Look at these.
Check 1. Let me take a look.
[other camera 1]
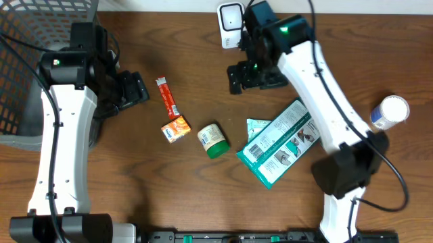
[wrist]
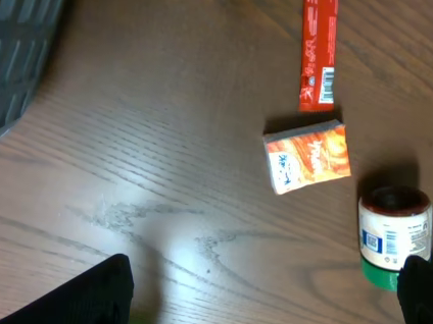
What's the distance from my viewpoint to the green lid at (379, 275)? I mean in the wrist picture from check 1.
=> 30.3 cm
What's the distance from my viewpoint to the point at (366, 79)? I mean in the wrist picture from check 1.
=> 29.9 cm
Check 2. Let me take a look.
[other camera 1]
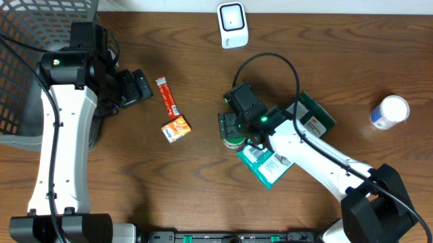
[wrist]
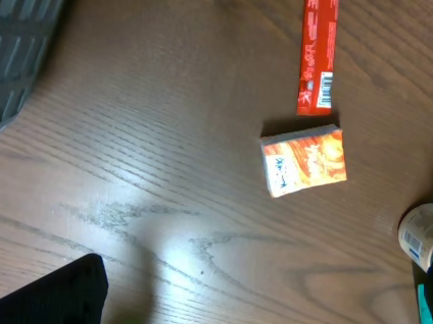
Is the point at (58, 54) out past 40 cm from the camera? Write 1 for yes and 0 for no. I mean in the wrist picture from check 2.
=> 0
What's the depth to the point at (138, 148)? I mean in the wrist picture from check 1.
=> 31.3 cm
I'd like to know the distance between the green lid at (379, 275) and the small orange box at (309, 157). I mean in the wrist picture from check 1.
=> 13.8 cm
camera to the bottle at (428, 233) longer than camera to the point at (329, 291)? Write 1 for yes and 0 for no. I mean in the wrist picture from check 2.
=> 0
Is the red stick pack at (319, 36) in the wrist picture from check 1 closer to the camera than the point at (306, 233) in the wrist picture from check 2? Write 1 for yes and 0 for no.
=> 1
